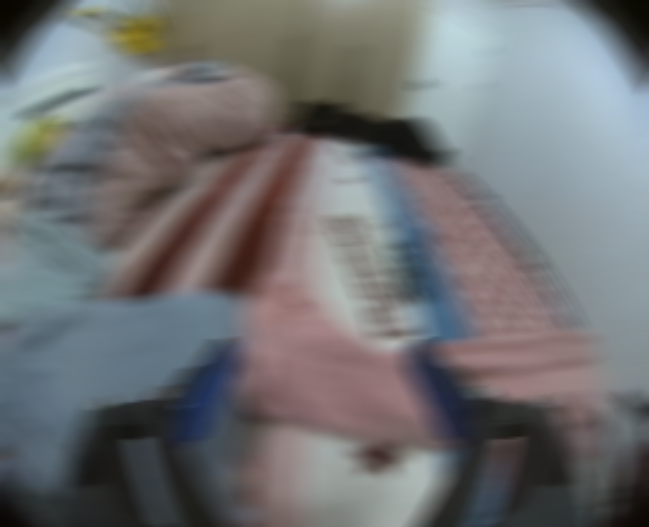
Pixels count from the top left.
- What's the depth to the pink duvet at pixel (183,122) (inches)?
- 17.2 inches
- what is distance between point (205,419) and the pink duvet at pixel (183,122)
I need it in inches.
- 24.4 inches
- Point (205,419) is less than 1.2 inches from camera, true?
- No
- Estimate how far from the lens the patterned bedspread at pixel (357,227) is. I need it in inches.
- 18.3 inches
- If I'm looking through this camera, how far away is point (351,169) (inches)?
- 27.2 inches
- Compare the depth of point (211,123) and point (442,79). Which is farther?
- Point (442,79)
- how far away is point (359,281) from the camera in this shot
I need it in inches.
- 14.3 inches
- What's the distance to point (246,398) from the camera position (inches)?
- 8.4 inches
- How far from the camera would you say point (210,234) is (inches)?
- 15.7 inches
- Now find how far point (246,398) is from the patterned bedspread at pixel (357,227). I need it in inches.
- 14.0 inches
